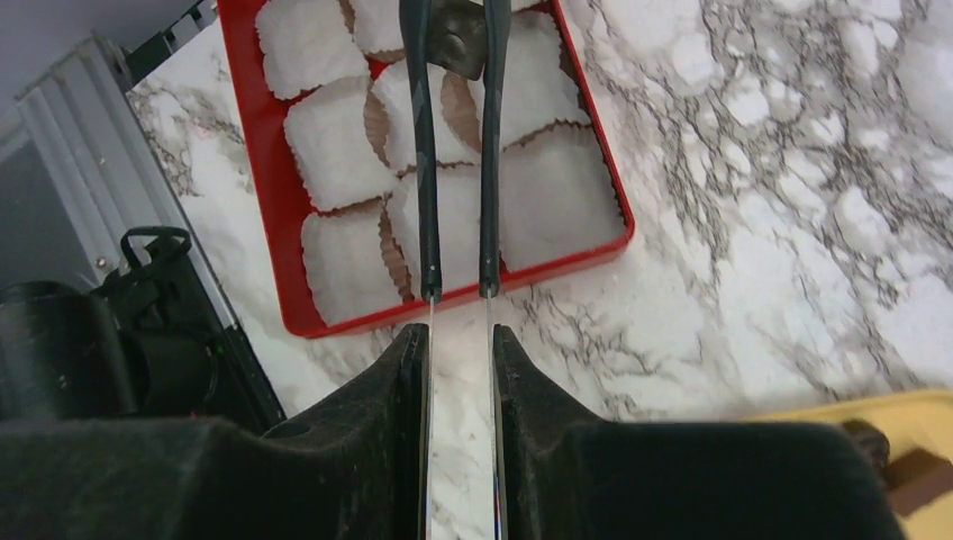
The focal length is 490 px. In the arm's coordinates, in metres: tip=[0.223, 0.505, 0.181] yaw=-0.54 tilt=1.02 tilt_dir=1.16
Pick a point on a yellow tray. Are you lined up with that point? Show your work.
Yellow tray: at (911, 415)
Spot straight below the gripper: (525, 337)
Error right in the image ≈ 0.204 m
Error up in the image ≈ -0.043 m
Image right, in the arm's axes = (cos(yaw), sin(yaw)) = (cos(-0.54), sin(-0.54)) = (0.858, -0.514)
Image up, in the arm's axes = (-sin(yaw), cos(yaw)) = (0.514, 0.858)
Move = error right × image right + error up × image up = 0.204 × (0.858, -0.514) + (-0.043) × (0.514, 0.858) = (0.153, -0.142) m
Target = tip + move = (0.223, 0.505) + (0.153, -0.142) = (0.376, 0.363) m
Distance to move = √(0.153² + (-0.142)²) = 0.209 m
Lined up (within 0.02 m)? 0.209 ≥ 0.02, so no
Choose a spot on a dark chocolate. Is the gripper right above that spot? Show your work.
Dark chocolate: at (918, 475)
Spot straight below the gripper: (525, 337)
Error right in the image ≈ 0.195 m
Error up in the image ≈ -0.069 m
Image right, in the arm's axes = (cos(yaw), sin(yaw)) = (cos(-0.54), sin(-0.54)) = (0.858, -0.514)
Image up, in the arm's axes = (-sin(yaw), cos(yaw)) = (0.514, 0.858)
Move = error right × image right + error up × image up = 0.195 × (0.858, -0.514) + (-0.069) × (0.514, 0.858) = (0.132, -0.159) m
Target = tip + move = (0.223, 0.505) + (0.132, -0.159) = (0.355, 0.346) m
Distance to move = √(0.132² + (-0.159)²) = 0.207 m
Lined up (within 0.02 m)? 0.207 ≥ 0.02, so no
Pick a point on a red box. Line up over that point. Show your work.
Red box: at (282, 197)
Spot straight below the gripper: (525, 337)
Error right in the image ≈ -0.148 m
Error up in the image ≈ 0.089 m
Image right, in the arm's axes = (cos(yaw), sin(yaw)) = (cos(-0.54), sin(-0.54)) = (0.858, -0.514)
Image up, in the arm's axes = (-sin(yaw), cos(yaw)) = (0.514, 0.858)
Move = error right × image right + error up × image up = -0.148 × (0.858, -0.514) + 0.089 × (0.514, 0.858) = (-0.081, 0.152) m
Target = tip + move = (0.223, 0.505) + (-0.081, 0.152) = (0.142, 0.657) m
Distance to move = √((-0.081)² + 0.152²) = 0.172 m
Already lined up (within 0.02 m)? 0.172 ≥ 0.02, so no
